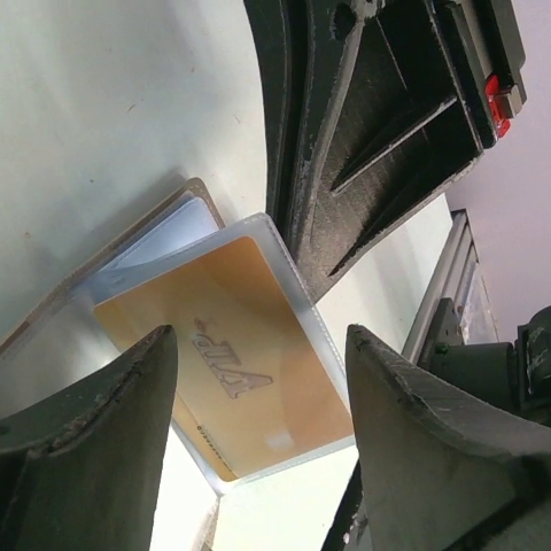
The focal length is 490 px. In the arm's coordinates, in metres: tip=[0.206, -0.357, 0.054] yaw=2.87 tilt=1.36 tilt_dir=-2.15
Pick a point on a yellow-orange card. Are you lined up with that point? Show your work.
Yellow-orange card: pixel (235, 350)
Going straight down, the gripper lands at: (259, 336)
Gap right in the image ≈ -0.001 m
Gap up in the image ≈ -0.003 m
Image right, in the arm's axes = (cos(yaw), sin(yaw)) = (cos(2.87), sin(2.87)) = (-0.963, 0.268)
Image up, in the arm's axes = (-sin(yaw), cos(yaw)) = (-0.268, -0.963)
Move = gap right · image right + gap up · image up = -0.001 · (-0.963, 0.268) + (-0.003) · (-0.268, -0.963) = (0.002, 0.003) m
New position = tip + move = (0.206, -0.357) + (0.002, 0.003) = (0.208, -0.354) m
Distance to move = √(0.002² + 0.003²) = 0.004 m
Lined up (within 0.02 m)? 0.004 < 0.02, so yes
